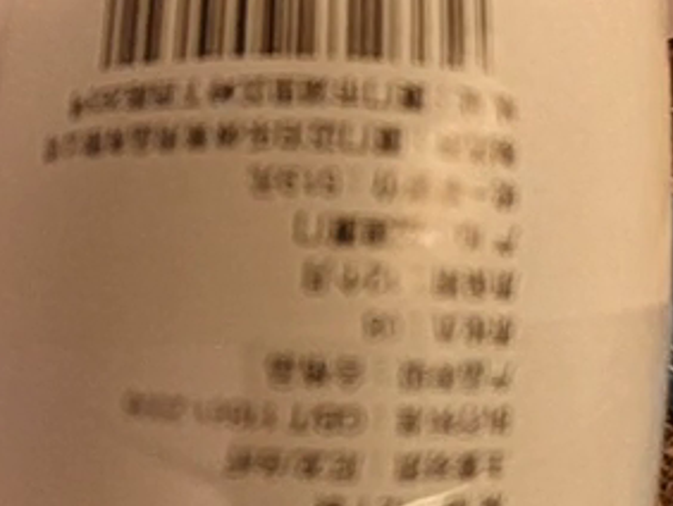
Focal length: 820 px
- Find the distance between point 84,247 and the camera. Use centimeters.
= 4.9
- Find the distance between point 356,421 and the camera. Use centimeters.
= 4.7
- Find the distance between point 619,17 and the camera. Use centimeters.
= 5.6
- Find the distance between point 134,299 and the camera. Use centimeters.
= 4.8
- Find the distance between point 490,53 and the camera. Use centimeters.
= 4.8
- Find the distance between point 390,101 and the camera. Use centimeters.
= 4.7
